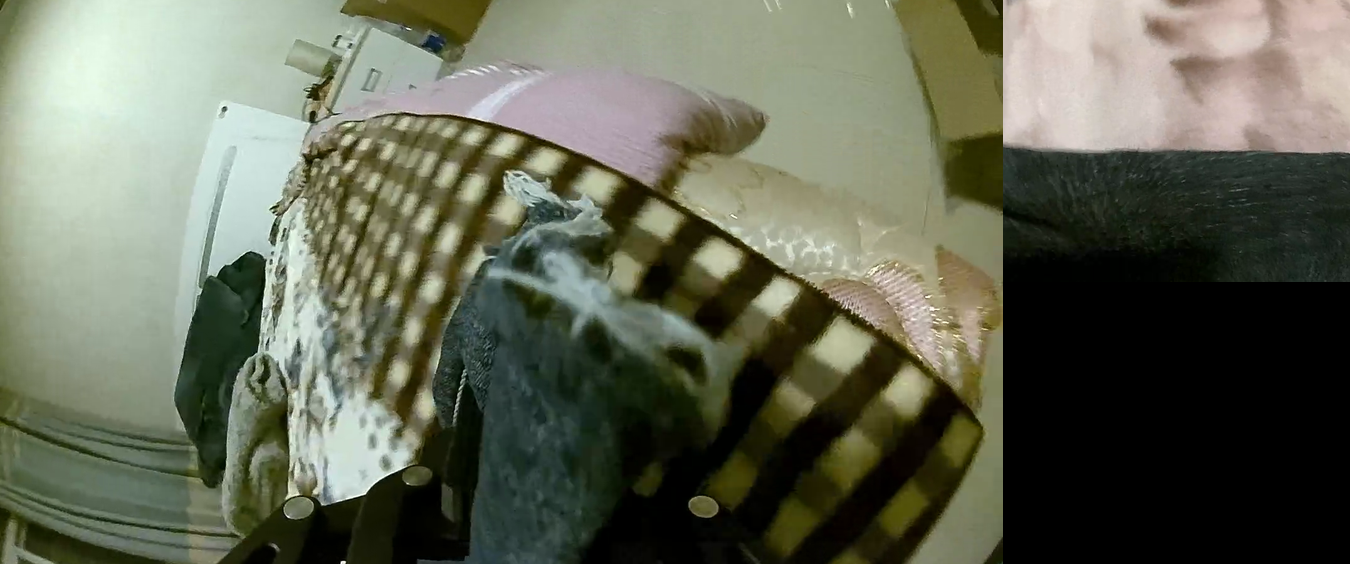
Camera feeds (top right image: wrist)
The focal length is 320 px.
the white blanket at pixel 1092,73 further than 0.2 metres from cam Nope
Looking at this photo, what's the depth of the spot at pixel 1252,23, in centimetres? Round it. 10 centimetres from the camera.
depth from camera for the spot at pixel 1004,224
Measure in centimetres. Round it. 9 centimetres, roughly.
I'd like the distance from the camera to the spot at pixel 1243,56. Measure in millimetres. It's about 94 millimetres away.
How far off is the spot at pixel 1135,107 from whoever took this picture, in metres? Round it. Depth: 0.09 metres.
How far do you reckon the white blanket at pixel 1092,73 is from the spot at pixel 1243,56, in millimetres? Approximately 46 millimetres.
